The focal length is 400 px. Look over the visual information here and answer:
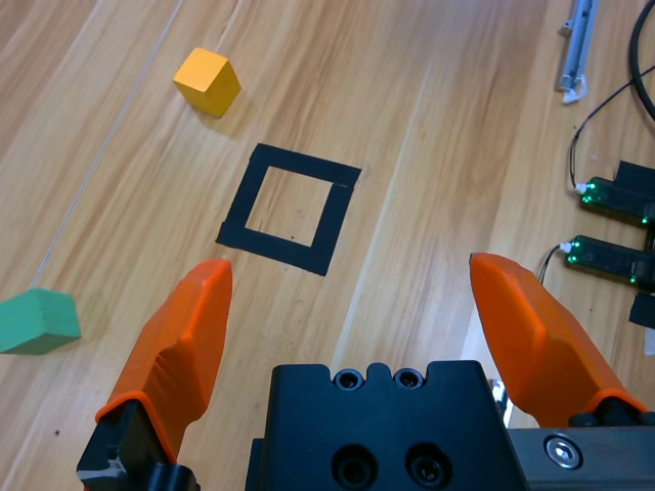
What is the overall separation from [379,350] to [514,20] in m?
0.337

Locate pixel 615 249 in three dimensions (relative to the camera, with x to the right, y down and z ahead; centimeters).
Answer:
(21.7, 0.0, 29.9)

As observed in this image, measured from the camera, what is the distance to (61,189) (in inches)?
15.42

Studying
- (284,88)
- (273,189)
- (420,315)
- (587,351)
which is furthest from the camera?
(284,88)

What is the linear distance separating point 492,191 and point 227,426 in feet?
0.936

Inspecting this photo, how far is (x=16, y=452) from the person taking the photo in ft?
1.061

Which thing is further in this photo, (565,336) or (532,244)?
(532,244)

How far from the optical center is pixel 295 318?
12.85 inches

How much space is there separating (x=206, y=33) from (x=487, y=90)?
0.294 meters

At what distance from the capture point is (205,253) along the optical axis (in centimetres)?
35.3

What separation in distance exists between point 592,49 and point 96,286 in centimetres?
49.7

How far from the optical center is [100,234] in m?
0.371

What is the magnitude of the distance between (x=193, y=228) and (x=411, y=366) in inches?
8.67

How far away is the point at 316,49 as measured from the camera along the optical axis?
0.402 m

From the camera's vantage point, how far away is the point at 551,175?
0.334m

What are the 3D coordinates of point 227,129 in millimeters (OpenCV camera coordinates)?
(-95, -115, 387)

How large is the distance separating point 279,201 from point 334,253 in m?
0.069

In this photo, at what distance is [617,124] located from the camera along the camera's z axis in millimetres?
340

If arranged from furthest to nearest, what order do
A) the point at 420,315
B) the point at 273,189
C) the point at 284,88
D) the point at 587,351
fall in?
the point at 284,88
the point at 273,189
the point at 420,315
the point at 587,351

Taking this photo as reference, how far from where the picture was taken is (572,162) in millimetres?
333

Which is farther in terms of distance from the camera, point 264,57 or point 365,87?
point 264,57

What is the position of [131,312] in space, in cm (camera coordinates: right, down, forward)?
(-16.8, 5.5, 34.6)

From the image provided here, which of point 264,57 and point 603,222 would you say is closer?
point 603,222
